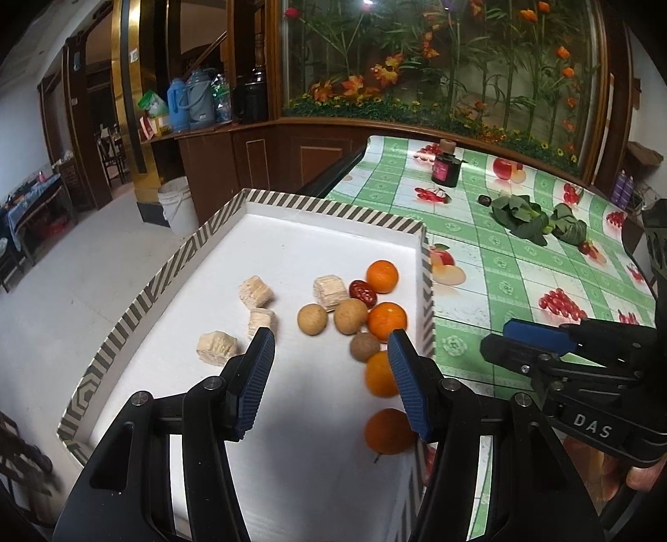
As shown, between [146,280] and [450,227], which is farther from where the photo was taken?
[146,280]

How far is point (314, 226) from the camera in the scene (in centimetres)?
30.6

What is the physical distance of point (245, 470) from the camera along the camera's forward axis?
0.118 meters

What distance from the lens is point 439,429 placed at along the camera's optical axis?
0.200ft

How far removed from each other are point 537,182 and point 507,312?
0.459 meters

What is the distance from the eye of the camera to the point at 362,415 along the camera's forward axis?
0.498 feet

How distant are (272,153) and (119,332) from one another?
1.374 meters

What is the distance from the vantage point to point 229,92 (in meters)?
1.128

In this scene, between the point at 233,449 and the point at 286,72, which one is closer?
the point at 233,449

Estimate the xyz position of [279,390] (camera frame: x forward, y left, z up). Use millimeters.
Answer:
(163, 37, -83)

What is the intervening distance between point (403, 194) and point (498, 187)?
0.271 m

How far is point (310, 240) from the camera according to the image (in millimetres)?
289

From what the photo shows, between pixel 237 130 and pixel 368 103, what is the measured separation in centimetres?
67.9

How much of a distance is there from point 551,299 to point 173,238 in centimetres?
203.3

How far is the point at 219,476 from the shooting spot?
0.040m

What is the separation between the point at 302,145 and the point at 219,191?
570mm

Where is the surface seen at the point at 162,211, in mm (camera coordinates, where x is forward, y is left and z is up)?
(1659, 1332, 468)

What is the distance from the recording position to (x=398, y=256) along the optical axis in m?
0.281

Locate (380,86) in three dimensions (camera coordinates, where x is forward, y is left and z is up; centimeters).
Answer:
(100.7, -23.0, 89.2)

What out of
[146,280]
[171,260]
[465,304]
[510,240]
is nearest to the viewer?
[171,260]

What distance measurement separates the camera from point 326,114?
3.758 feet

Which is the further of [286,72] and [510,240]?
[286,72]

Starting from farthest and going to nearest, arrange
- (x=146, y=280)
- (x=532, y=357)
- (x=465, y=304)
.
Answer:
(x=146, y=280) → (x=465, y=304) → (x=532, y=357)
